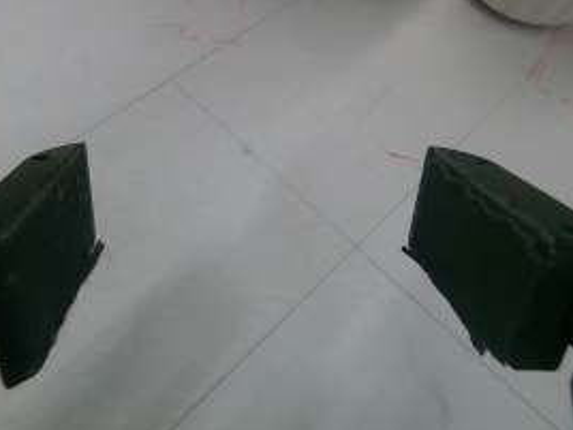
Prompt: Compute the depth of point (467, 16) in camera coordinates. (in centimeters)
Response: 21.8 centimeters

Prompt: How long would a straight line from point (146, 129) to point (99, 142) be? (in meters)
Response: 0.017 meters

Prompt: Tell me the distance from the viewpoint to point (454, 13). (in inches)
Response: 8.5 inches

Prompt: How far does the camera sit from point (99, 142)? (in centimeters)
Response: 15.3 centimeters

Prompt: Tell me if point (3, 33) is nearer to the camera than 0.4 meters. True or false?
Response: true

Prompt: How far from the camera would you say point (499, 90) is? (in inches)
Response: 7.8 inches

